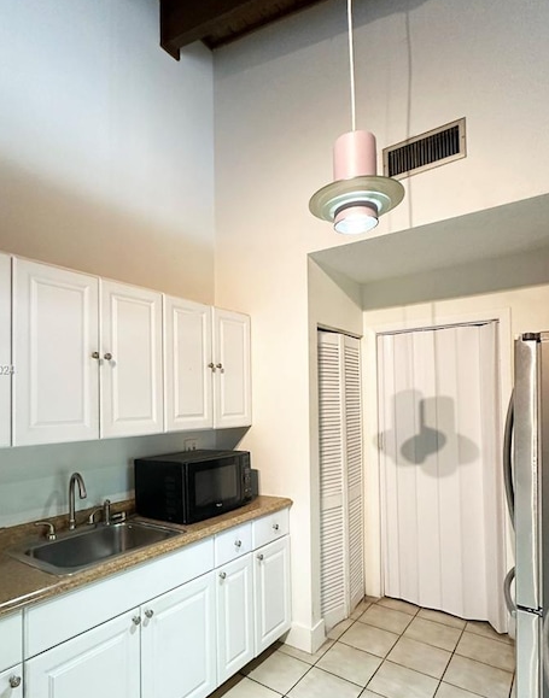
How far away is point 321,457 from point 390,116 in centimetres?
195

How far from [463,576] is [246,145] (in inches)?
126

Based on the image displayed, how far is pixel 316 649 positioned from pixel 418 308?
227 centimetres

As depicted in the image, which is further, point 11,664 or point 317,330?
point 317,330

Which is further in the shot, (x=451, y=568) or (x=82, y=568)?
(x=451, y=568)

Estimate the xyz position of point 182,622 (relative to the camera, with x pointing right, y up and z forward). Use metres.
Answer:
(-0.40, -1.18, 1.74)

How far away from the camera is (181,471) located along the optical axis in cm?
201

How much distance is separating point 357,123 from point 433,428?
1977 mm

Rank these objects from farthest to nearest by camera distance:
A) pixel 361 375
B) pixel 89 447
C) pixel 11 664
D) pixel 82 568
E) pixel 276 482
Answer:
pixel 361 375 > pixel 276 482 > pixel 89 447 > pixel 82 568 > pixel 11 664

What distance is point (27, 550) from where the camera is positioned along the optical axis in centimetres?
164

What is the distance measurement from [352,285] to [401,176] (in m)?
0.95

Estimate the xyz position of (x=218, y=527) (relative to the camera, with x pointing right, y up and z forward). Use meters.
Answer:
(-0.27, -0.85, 1.95)

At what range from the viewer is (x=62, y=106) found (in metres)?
2.14

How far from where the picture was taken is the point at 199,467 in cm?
207

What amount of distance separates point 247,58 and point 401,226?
67.5 inches

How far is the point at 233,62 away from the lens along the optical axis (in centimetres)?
305

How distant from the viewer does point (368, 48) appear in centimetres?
249

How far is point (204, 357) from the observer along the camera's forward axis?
2.33 m

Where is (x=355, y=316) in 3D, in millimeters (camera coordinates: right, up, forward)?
(576, 228, 3169)

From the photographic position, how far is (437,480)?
116 inches

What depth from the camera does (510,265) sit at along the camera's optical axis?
2.78 m

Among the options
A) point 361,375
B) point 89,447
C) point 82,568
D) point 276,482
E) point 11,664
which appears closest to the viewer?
point 11,664
